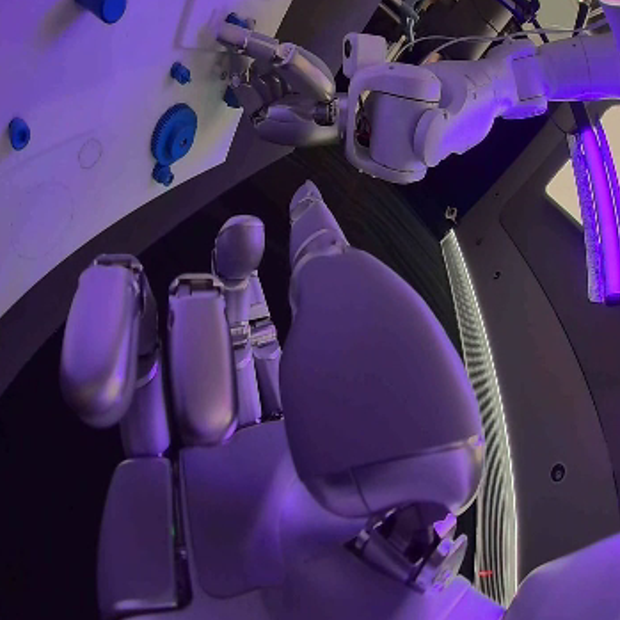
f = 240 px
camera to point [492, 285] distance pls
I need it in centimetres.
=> 174.2
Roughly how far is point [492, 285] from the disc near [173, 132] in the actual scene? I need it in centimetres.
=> 233.2
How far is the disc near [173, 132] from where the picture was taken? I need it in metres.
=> 0.193
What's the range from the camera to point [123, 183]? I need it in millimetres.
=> 188
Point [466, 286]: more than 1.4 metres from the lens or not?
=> Yes
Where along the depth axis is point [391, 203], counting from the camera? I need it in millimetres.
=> 2174
